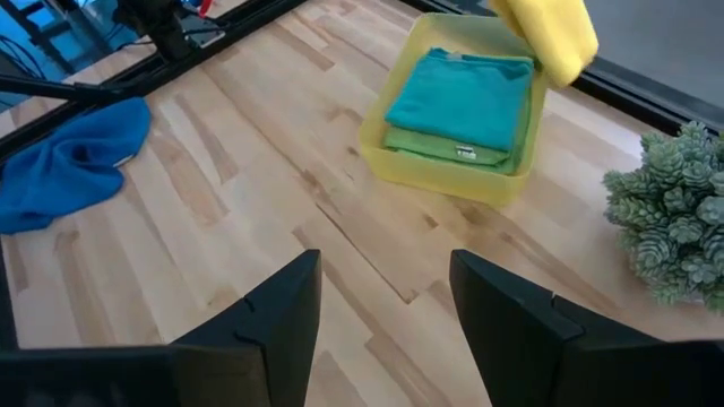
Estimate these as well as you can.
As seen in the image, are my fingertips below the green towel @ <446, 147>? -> yes
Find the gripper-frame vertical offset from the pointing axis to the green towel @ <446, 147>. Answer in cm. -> down by 3.6
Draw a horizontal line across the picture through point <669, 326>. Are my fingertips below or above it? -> above
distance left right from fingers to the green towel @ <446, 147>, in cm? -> right by 9.1
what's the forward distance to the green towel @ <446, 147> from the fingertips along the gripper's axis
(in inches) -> 13.2
